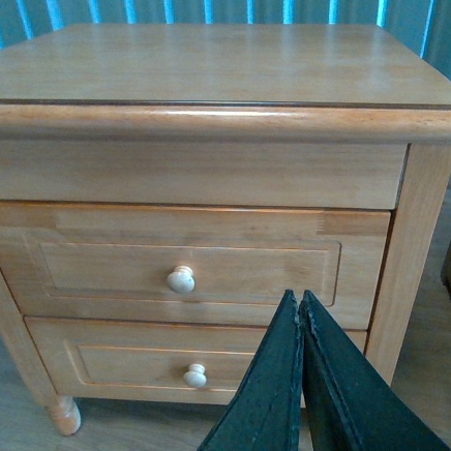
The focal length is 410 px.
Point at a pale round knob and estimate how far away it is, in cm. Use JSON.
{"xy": [179, 280], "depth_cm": 36.9}
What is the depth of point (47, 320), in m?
0.44
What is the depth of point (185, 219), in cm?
35.4
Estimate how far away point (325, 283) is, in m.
0.39
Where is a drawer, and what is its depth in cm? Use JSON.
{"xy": [73, 260], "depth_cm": 38.6}
